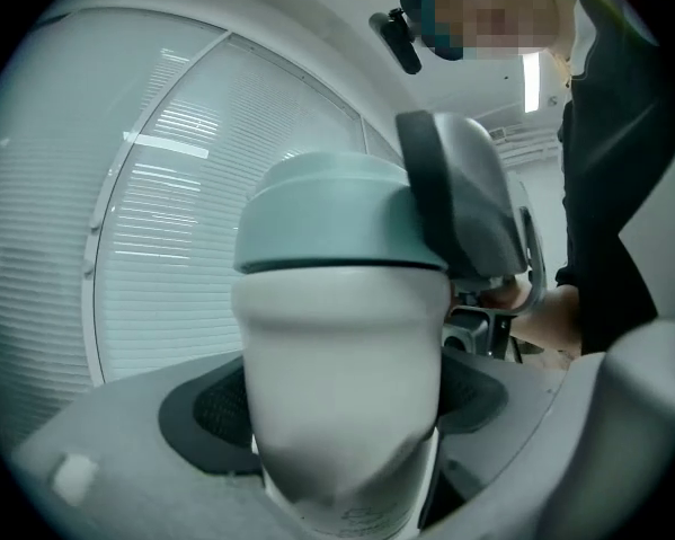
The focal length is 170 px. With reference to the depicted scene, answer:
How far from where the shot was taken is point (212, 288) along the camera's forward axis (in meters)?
0.388

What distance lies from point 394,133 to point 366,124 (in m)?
0.680

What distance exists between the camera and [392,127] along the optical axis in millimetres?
1538

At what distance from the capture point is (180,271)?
1.097 ft

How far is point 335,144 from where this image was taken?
814mm

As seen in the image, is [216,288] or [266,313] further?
[216,288]

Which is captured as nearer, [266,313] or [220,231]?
[266,313]

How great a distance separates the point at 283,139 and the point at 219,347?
78.5 cm

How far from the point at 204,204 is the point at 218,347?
15.44 inches

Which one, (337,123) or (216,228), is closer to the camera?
(216,228)

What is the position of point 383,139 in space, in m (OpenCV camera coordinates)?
(0.429, -1.217, 1.321)

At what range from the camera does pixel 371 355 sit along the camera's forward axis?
5.8 centimetres

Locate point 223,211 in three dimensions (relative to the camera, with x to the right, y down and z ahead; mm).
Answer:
(-329, -170, 423)

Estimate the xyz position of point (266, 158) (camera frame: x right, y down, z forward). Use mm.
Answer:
(-259, -409, 529)

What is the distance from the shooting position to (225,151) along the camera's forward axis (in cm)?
42.4

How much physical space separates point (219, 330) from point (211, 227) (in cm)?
28.2

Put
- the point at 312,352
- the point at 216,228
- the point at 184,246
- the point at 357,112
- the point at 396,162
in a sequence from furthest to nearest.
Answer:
the point at 396,162 → the point at 357,112 → the point at 216,228 → the point at 184,246 → the point at 312,352

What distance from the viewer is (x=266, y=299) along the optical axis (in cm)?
6.2

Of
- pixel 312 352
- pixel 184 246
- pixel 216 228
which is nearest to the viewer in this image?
pixel 312 352

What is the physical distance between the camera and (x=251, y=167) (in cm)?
48.9

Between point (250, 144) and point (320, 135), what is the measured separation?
420mm

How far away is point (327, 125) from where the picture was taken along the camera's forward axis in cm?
79.3

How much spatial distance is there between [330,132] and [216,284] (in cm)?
95.7
